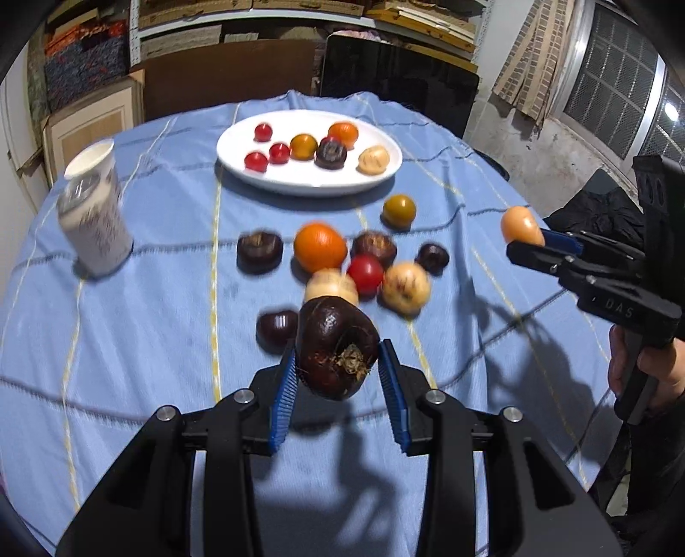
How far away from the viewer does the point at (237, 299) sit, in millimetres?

around 204 millimetres

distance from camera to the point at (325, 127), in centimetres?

around 39.9 centimetres

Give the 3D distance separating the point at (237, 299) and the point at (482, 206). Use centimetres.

around 36.4 centimetres

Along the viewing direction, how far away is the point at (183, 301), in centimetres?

around 19.2 centimetres

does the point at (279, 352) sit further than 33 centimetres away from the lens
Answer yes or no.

no

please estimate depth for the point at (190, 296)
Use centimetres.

around 19.7 centimetres

